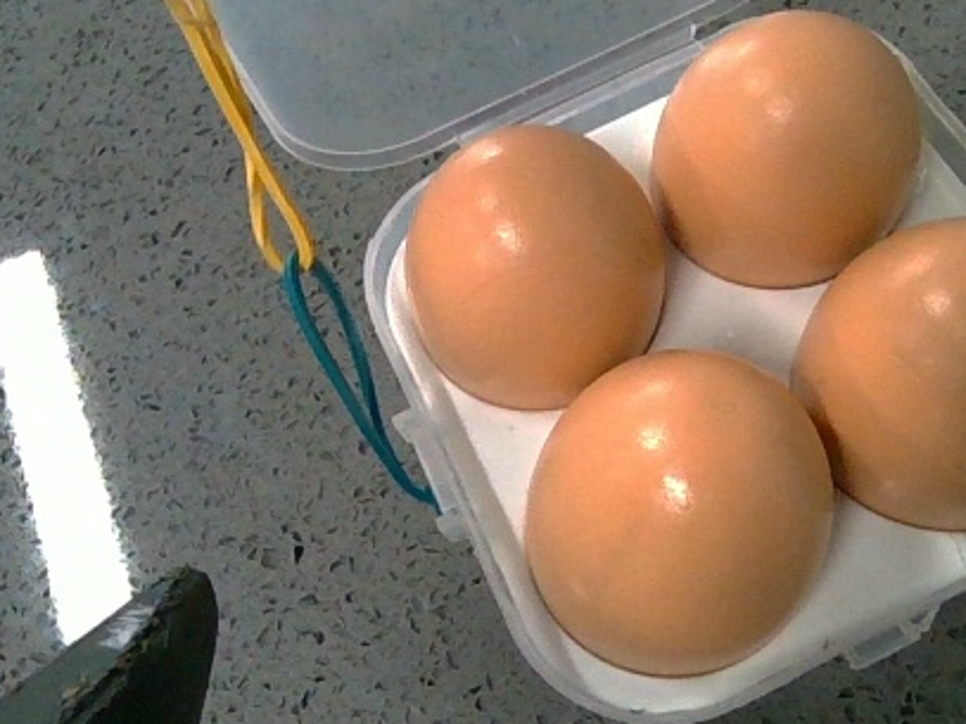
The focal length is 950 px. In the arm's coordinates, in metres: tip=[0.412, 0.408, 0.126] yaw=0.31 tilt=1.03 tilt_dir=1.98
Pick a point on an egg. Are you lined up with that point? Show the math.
Egg: at (679, 509)
Going straight down, the gripper lands at: (601, 663)
Error right in the picture ≈ 0.011 m
Error up in the picture ≈ 0.015 m
Picture right, in the arm's axes = (cos(yaw), sin(yaw)) = (cos(0.31), sin(0.31)) = (0.952, 0.305)
Picture up, in the arm's axes = (-sin(yaw), cos(yaw)) = (-0.305, 0.952)
Move = error right × picture right + error up × picture up = 0.011 × (0.952, 0.305) + 0.015 × (-0.305, 0.952) = (0.006, 0.018) m
New position = tip + move = (0.412, 0.408) + (0.006, 0.018) = (0.418, 0.426) m
Distance to move = √(0.006² + 0.018²) = 0.019 m
Lined up (within 0.02 m)? 0.019 < 0.02, so yes
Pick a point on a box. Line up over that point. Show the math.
Box: at (895, 587)
Going straight down, the gripper lands at: (601, 663)
Error right in the picture ≈ 0.042 m
Error up in the picture ≈ 0.012 m
Picture right, in the arm's axes = (cos(yaw), sin(yaw)) = (cos(0.31), sin(0.31)) = (0.952, 0.305)
Picture up, in the arm's axes = (-sin(yaw), cos(yaw)) = (-0.305, 0.952)
Move = error right × picture right + error up × picture up = 0.042 × (0.952, 0.305) + 0.012 × (-0.305, 0.952) = (0.036, 0.024) m
New position = tip + move = (0.412, 0.408) + (0.036, 0.024) = (0.448, 0.432) m
Distance to move = √(0.036² + 0.024²) = 0.043 m
Lined up already (within 0.02 m)? 0.043 ≥ 0.02, so no
